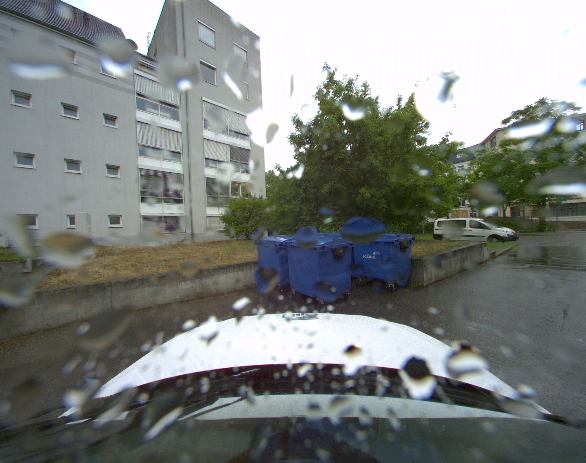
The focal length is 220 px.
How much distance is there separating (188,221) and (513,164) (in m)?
38.2

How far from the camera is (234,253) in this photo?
8.37 metres

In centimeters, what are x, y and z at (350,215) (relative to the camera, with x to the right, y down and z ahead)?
(257, -70, 1061)

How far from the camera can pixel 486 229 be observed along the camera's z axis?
49.6 ft

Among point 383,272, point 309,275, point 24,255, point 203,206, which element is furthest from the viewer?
point 203,206

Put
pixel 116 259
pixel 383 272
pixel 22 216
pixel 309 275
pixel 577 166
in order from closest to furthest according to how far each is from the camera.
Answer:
pixel 309 275, pixel 383 272, pixel 116 259, pixel 22 216, pixel 577 166

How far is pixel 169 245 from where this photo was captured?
13.0 meters

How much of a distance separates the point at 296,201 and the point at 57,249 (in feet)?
37.4

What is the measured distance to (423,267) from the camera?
5211mm

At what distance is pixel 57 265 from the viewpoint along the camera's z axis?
6915mm

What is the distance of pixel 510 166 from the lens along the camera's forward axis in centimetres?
3034

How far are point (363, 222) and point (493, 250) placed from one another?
695 centimetres

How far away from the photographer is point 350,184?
10048mm

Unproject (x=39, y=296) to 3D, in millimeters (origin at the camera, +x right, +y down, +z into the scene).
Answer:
(-4114, 1049, 3499)

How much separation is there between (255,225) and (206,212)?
4.57 meters

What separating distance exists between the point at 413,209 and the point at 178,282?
9.29 meters

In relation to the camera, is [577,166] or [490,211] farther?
[490,211]

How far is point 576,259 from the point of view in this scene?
8.37 m

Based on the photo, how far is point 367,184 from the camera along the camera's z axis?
924 centimetres

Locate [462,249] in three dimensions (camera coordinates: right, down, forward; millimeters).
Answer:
(5307, 613, 7027)

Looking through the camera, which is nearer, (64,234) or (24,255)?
(24,255)

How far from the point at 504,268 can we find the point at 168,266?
10.5 meters
